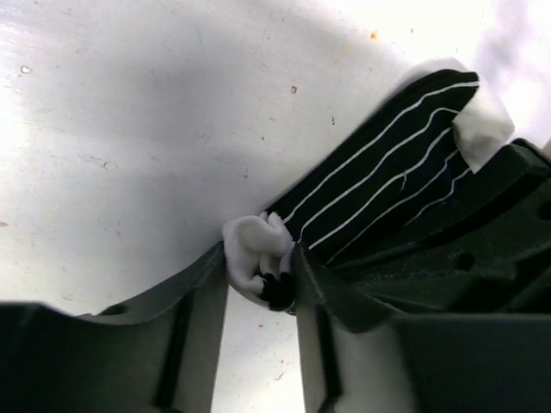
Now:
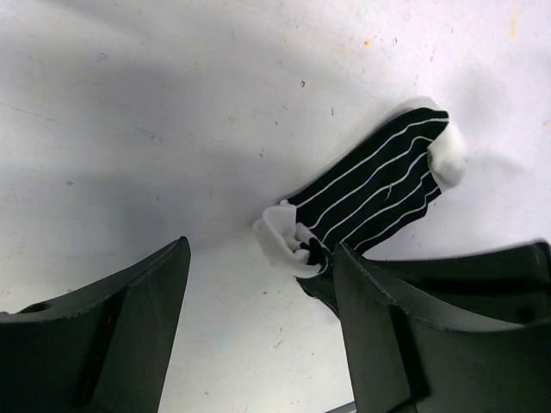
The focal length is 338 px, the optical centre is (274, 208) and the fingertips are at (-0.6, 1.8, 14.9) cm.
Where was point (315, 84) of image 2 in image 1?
[310, 89]
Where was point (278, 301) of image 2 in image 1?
[277, 333]
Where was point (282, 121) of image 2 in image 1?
[270, 135]
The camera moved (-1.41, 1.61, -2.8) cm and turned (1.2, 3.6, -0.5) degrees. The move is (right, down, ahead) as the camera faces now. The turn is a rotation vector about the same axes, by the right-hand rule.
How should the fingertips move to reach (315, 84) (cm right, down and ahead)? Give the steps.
Match in image 1: (310, 89)
Lens distortion: small
With the camera's turn undone = (310, 89) rotated by (-1.2, -3.6, 0.5) degrees = (289, 98)
Parallax in x = 289 - 315 = -26 px
Pixels from centre = 289 - 274 = 15 px
Depth = (focal length · move right - pixels from centre · move ahead) / parallax = (338 · (-1.41) - 15 · (-2.8)) / (-26) = (-476.58 - (-42)) / (-26) = -434.58 / (-26) = 16.7 cm
Right of the camera = (x - centre x) · depth / focal length = (315 - 274) · 16.7 / 338 = 2.0 cm
Down from the camera = (y - centre y) · depth / focal length = (84 - 208) · 16.7 / 338 = -6.1 cm
From the fingertips = (right, down, depth) - fingertips = (2.0, -6.1, 16.7) - (-0.6, 1.8, 14.9) = (2.6, -7.9, 1.8) cm
Would closing now pinch that exact spot? no
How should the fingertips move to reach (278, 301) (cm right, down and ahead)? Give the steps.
Match in image 1: (277, 333)
Lens distortion: small
With the camera's turn undone = (277, 333) rotated by (-1.2, -3.6, 0.5) degrees = (255, 341)
Parallax in y = 341 - 301 = 40 px
Pixels from centre = 341 - 208 = 133 px
Depth = (focal length · move down - pixels from centre · move ahead) / parallax = (338 · 1.61 - 133 · (-2.8)) / 40 = (544.18 - (-372.4)) / 40 = 916.58 / 40 = 22.9 cm
Right of the camera = (x - centre x) · depth / focal length = (278 - 274) · 22.9 / 338 = 0.3 cm
Down from the camera = (y - centre y) · depth / focal length = (301 - 208) · 22.9 / 338 = 6.3 cm
From the fingertips = (right, down, depth) - fingertips = (0.3, 6.3, 22.9) - (-0.6, 1.8, 14.9) = (0.9, 4.5, 8.0) cm
Would closing now pinch that exact spot? no
